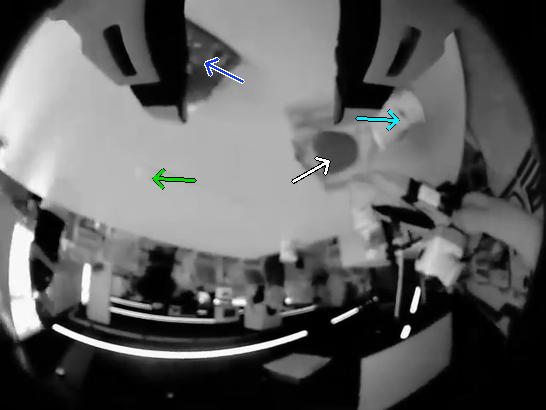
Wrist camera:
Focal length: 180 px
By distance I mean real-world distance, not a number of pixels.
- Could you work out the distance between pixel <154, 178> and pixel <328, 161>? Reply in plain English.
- I'd say 35.8 cm.
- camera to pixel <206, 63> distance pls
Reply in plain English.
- It's about 14.7 cm away.
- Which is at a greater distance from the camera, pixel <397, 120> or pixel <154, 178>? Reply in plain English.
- Pixel <154, 178> is further away.
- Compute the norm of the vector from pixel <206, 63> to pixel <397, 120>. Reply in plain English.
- My estimate is 23.1 cm.
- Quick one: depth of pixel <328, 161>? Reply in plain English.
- It's roughly 30.2 cm from the lens.
